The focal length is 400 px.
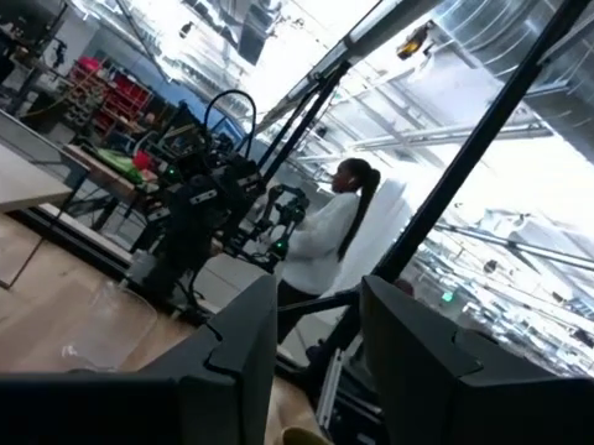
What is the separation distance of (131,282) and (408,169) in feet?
15.034

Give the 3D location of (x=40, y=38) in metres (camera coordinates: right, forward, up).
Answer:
(-2.864, 4.376, 2.049)

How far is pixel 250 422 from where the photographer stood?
0.065 metres

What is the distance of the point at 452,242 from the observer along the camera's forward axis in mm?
4687

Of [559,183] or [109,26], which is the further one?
[109,26]

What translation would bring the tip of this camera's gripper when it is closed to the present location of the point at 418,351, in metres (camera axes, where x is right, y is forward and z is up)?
(0.014, -0.039, -0.003)

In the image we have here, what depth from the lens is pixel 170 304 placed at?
2.451 ft

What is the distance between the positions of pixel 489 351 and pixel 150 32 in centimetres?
543.6

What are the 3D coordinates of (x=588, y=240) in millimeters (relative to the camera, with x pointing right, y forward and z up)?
(2845, 3934, -176)

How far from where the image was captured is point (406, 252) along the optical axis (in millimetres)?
793

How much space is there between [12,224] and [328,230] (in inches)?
63.89

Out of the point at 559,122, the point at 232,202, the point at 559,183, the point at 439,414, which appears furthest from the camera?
the point at 559,183

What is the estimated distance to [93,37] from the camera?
4.552m

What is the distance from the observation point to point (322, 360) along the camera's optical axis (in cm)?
82.4

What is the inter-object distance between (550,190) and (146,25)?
4.693 meters

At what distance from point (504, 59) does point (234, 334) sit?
9.490 ft

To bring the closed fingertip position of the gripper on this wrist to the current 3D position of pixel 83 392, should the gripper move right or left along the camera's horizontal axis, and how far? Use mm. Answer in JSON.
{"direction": "left", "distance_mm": 26}

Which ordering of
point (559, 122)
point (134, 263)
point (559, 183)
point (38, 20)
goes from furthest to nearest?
point (38, 20)
point (559, 183)
point (559, 122)
point (134, 263)

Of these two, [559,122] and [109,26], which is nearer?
[559,122]

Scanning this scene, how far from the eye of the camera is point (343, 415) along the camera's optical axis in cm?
80.9

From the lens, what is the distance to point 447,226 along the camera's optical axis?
469.0 centimetres

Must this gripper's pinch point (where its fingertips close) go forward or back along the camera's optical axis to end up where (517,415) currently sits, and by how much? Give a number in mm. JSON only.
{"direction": "back", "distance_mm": 63}

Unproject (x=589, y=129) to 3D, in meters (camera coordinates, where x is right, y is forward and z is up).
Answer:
(1.813, 2.500, 0.579)

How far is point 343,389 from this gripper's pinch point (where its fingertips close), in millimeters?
872

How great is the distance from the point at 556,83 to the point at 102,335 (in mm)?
2732

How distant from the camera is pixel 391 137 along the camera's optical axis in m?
4.841

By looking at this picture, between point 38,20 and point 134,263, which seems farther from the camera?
point 38,20
